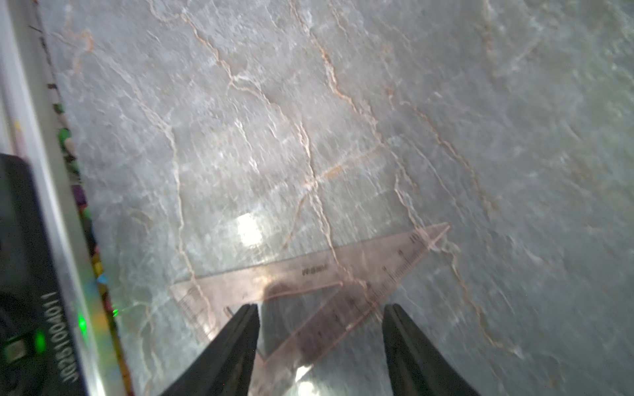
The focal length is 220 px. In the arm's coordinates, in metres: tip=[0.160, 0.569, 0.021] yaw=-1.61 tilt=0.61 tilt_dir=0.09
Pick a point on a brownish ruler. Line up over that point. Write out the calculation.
Brownish ruler: pixel (368, 266)
Where the gripper would land: (320, 314)
Error right in the image ~ 0.021 m
Error up in the image ~ 0.020 m
Image right, in the arm's axes = (cos(yaw), sin(yaw)) = (cos(-1.61), sin(-1.61)) = (-0.039, -0.999)
Image up, in the arm's axes = (-sin(yaw), cos(yaw)) = (0.999, -0.039)
Move = error right * image right + error up * image up = 0.021 * (-0.039, -0.999) + 0.020 * (0.999, -0.039) = (0.019, -0.022) m
New position = tip + move = (0.160, 0.569) + (0.019, -0.022) = (0.179, 0.547) m
Length of the move = sqrt(0.019**2 + (-0.022)**2) = 0.029 m
Lined up to begin with (within 0.02 m)? 0.029 >= 0.02, so no
